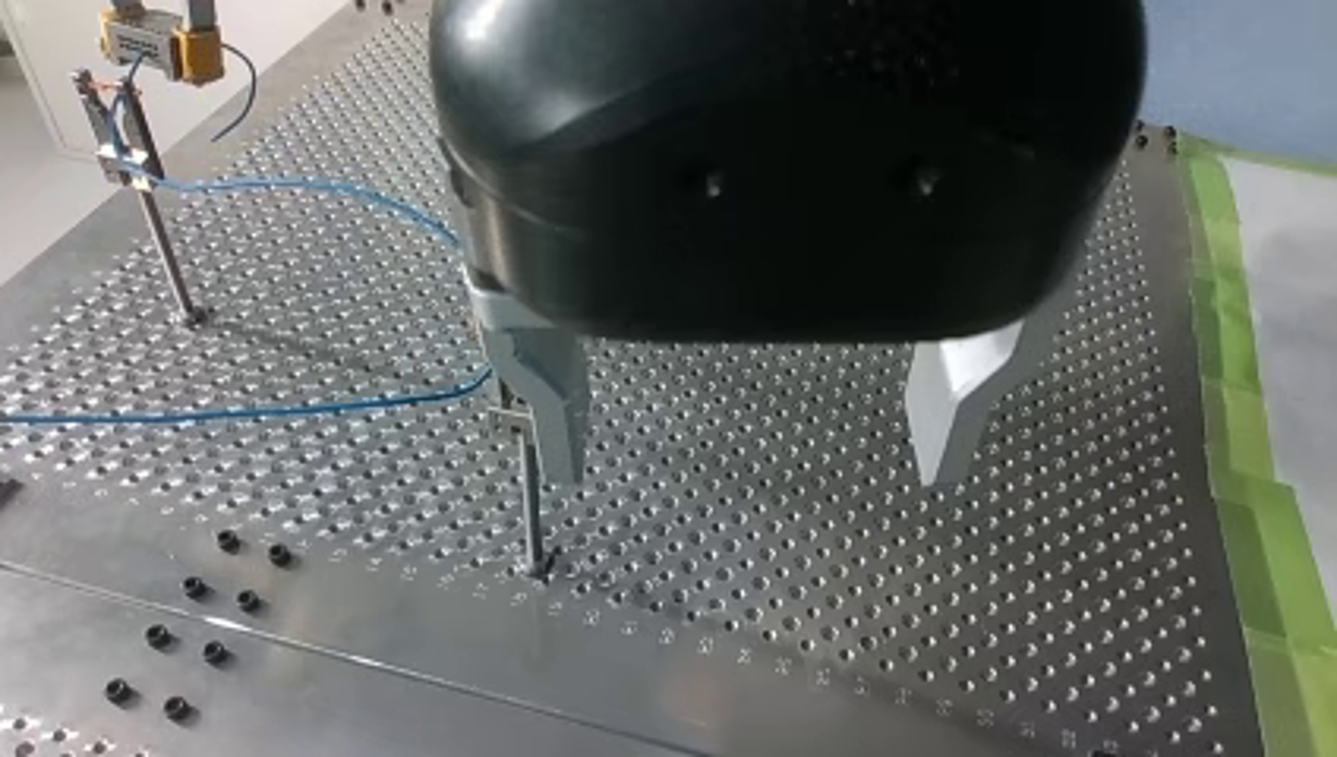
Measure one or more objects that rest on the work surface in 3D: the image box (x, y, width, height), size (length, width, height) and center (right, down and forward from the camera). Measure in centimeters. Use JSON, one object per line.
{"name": "metal post", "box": [517, 432, 35, 145], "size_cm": [1.2, 1.0, 8.9], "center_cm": [-6.7, 6.8, 48.2]}

